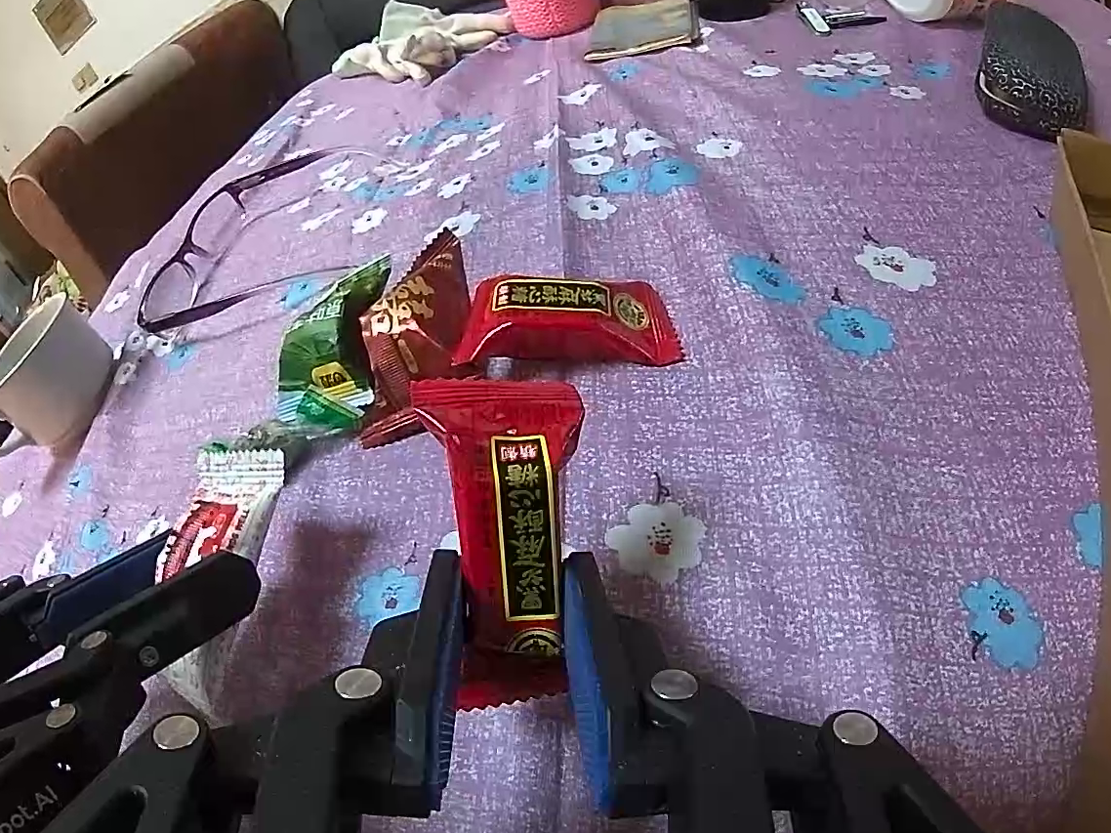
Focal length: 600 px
the black label at (522,467) depth estimate:
0.11 m
the green packet at (321,356) distance from viewpoint:
0.21 m
est. distance the black label at (522,467) to the dark red snack packet at (582,321):
0.08 m
